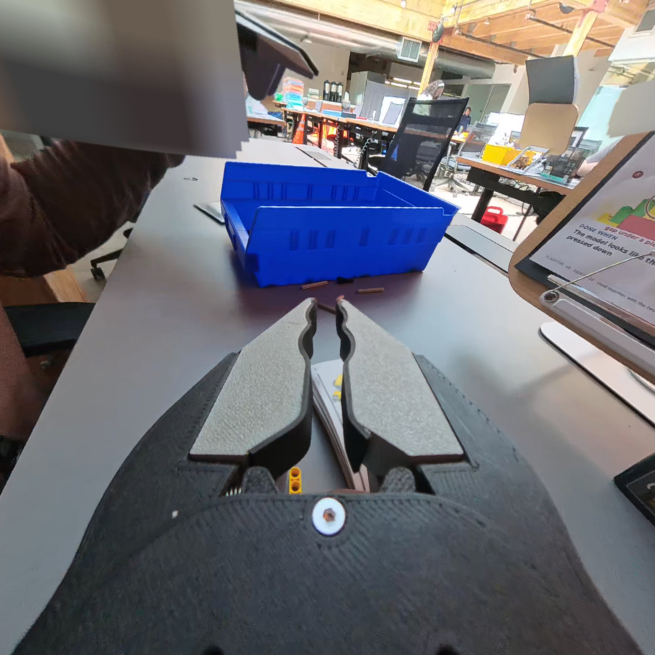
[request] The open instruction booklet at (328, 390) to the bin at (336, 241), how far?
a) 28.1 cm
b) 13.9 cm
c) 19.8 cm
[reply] c
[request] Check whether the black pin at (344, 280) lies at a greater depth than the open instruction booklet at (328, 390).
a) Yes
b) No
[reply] a
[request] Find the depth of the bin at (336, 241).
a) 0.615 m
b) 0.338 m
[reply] b
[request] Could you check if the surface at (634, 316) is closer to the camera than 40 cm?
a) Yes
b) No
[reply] a
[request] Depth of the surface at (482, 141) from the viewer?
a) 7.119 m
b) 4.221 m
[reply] b
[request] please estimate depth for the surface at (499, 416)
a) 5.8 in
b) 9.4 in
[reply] b
